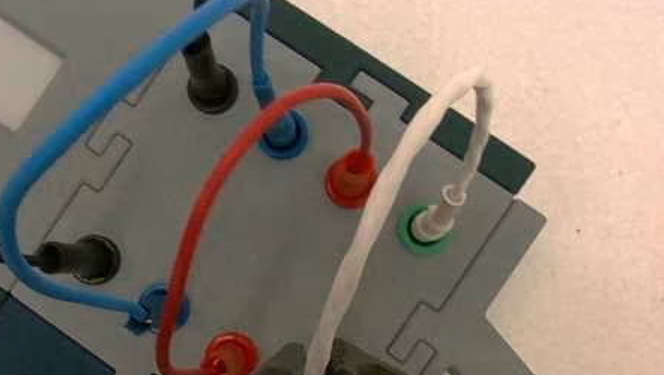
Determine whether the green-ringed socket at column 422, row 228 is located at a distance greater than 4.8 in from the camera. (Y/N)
Y.
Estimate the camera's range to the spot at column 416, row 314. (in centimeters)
17.0 cm.
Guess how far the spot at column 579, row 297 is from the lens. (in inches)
10.2 in.
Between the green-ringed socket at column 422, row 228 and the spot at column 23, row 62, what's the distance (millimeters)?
120 mm.
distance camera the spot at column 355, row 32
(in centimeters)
27.1 cm.
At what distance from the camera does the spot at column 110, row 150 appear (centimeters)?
17.3 cm.
